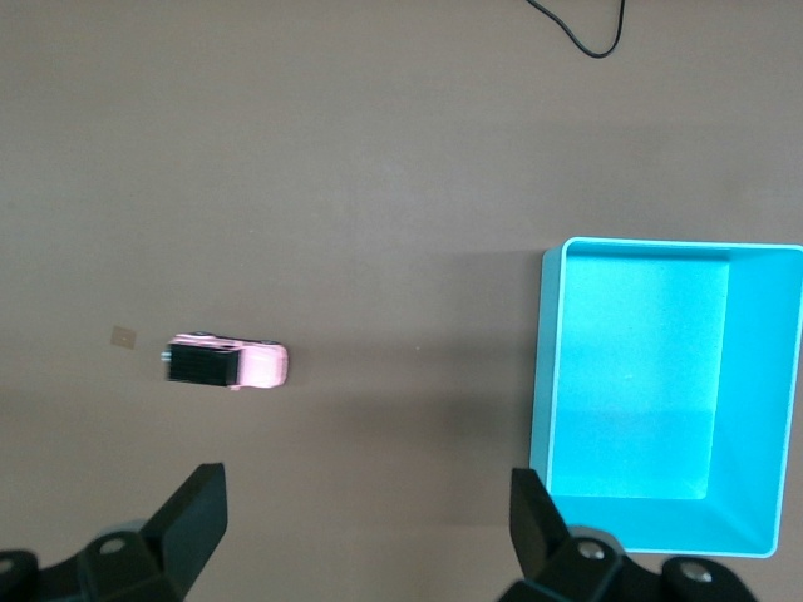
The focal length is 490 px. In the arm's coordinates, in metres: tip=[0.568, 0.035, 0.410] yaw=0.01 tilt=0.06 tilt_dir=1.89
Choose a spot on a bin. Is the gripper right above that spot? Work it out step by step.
Bin: pixel (547, 378)
Going straight down, the gripper lands at: (398, 332)
Error right in the picture ≈ 0.157 m
Error up in the picture ≈ -0.041 m
Picture right, in the arm's axes = (cos(yaw), sin(yaw)) = (cos(0.01), sin(0.01)) = (1.000, 0.010)
Picture up, in the arm's axes = (-sin(yaw), cos(yaw)) = (-0.010, 1.000)
Move = error right × picture right + error up × picture up = 0.157 × (1.000, 0.010) + (-0.041) × (-0.010, 1.000) = (0.157, -0.039) m
New position = tip + move = (0.568, 0.035) + (0.157, -0.039) = (0.725, -0.004) m
Distance to move = √(0.157² + (-0.039)²) = 0.162 m
Lined up (within 0.02 m)? 0.162 ≥ 0.02, so no
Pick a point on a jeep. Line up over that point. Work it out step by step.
Jeep: pixel (232, 365)
Going straight down, the gripper lands at: (398, 332)
Error right in the picture ≈ -0.173 m
Error up in the picture ≈ -0.023 m
Picture right, in the arm's axes = (cos(yaw), sin(yaw)) = (cos(0.01), sin(0.01)) = (1.000, 0.010)
Picture up, in the arm's axes = (-sin(yaw), cos(yaw)) = (-0.010, 1.000)
Move = error right × picture right + error up × picture up = -0.173 × (1.000, 0.010) + (-0.023) × (-0.010, 1.000) = (-0.173, -0.025) m
New position = tip + move = (0.568, 0.035) + (-0.173, -0.025) = (0.395, 0.010) m
Distance to move = √((-0.173)² + (-0.025)²) = 0.175 m
Lined up before moving (within 0.02 m)? 0.175 ≥ 0.02, so no
